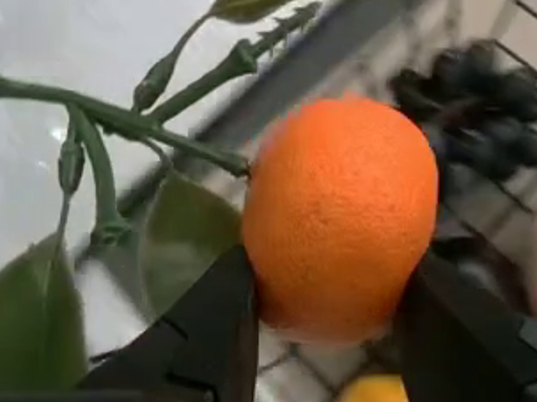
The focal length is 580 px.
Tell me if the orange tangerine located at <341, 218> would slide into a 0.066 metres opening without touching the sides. yes
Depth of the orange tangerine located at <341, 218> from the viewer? around 8.9 centimetres
